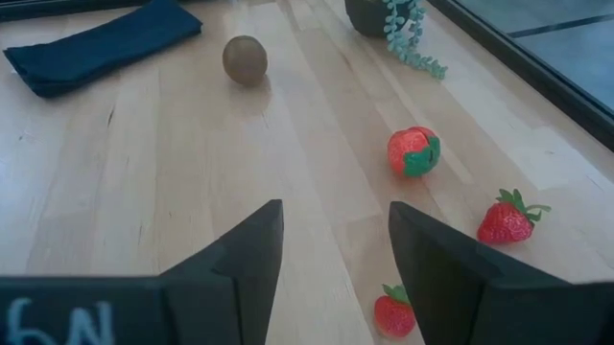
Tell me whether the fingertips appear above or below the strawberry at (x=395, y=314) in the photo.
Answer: above
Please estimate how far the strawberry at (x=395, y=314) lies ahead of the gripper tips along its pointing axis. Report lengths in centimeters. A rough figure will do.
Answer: approximately 6 cm
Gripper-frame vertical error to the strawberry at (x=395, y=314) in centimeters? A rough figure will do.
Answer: down: 10 cm
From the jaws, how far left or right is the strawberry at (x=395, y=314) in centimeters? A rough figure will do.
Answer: right: 5 cm
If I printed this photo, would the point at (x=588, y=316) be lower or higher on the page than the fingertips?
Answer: lower
